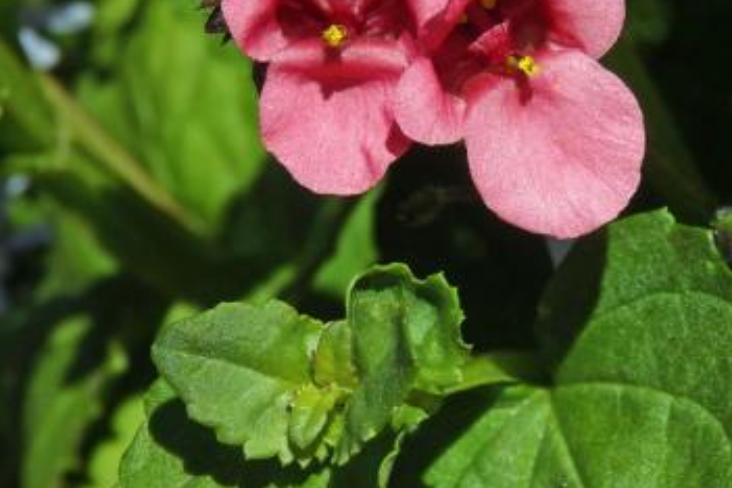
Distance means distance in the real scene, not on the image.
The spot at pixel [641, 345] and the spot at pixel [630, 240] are 0.8 centimetres apart.
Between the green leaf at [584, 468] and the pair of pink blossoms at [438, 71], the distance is 3.4 centimetres.
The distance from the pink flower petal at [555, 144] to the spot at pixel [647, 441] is 2.6 centimetres.
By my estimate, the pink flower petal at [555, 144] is 19.4 centimetres from the camera.
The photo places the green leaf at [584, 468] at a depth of 21.1 centimetres.
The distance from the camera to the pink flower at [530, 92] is 19.6 centimetres.
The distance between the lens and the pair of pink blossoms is 19.5 centimetres.
